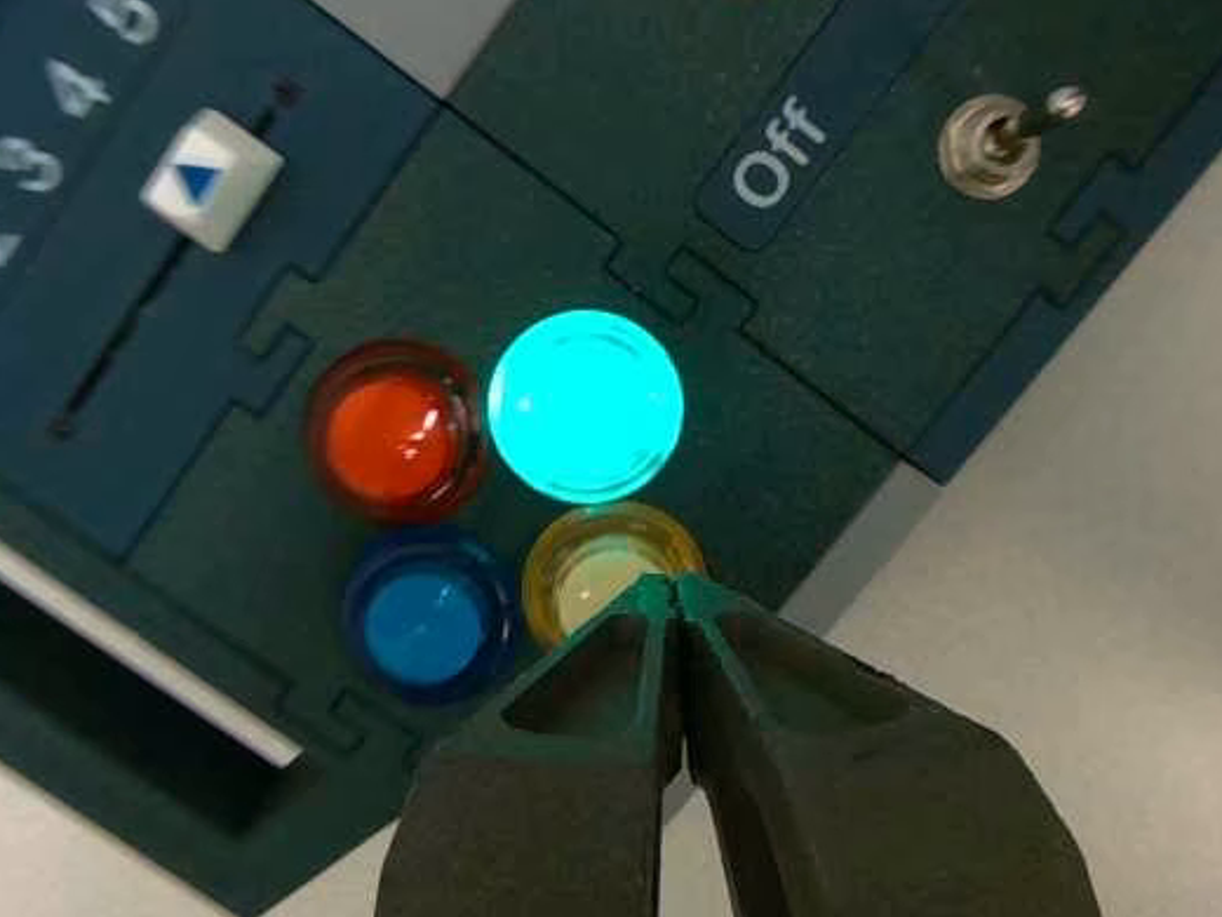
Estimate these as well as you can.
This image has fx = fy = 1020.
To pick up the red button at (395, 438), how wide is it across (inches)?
1 in.

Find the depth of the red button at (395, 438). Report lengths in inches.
7 in.

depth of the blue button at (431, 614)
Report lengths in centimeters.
18 cm.

